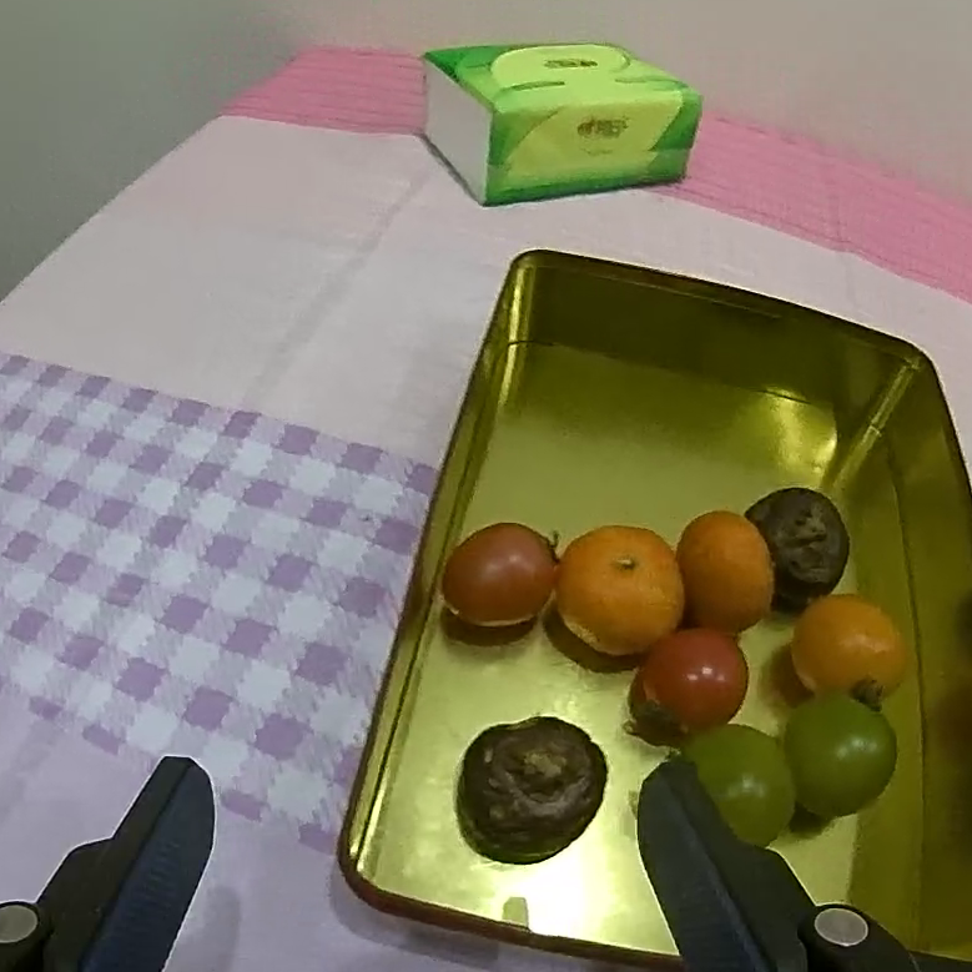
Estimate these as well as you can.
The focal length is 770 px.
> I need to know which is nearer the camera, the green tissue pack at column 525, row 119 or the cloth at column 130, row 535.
The cloth.
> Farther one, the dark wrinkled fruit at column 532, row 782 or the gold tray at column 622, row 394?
The gold tray.
